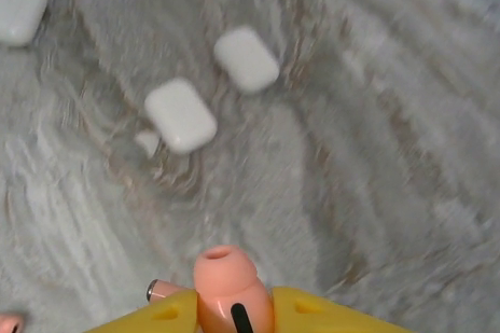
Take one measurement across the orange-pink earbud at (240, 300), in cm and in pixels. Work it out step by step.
Actual size ≈ 1.5 cm
Opposite edges: (198, 305), (271, 298)
Size in the image = √((271 - 198)² + (305 - 298)²) = 73 px
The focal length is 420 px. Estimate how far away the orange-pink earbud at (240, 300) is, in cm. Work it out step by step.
Depth = focal length · actual size / size in the image = 420 · 1.5 / 73 = 8.6 cm
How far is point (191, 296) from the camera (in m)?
0.09
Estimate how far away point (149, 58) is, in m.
0.37
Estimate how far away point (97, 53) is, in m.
0.36
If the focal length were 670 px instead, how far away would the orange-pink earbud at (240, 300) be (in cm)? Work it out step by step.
Depth = focal length · actual size / size in the image = 670 · 1.5 / 73 = 13.8 cm
